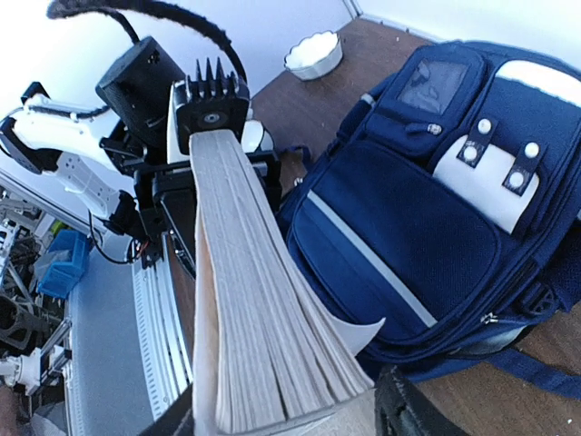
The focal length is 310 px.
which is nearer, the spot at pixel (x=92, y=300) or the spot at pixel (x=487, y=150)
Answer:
spot at pixel (x=487, y=150)
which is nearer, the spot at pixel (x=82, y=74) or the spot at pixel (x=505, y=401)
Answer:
spot at pixel (x=505, y=401)
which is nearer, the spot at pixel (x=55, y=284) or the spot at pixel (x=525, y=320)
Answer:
spot at pixel (x=525, y=320)
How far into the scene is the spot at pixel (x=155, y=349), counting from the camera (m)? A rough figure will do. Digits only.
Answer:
0.50
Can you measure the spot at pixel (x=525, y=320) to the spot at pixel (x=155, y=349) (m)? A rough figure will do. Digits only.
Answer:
0.57
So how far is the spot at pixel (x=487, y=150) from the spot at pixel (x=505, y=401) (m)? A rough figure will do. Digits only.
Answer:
0.26
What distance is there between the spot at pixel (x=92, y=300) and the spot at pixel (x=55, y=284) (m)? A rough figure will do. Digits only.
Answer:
0.23
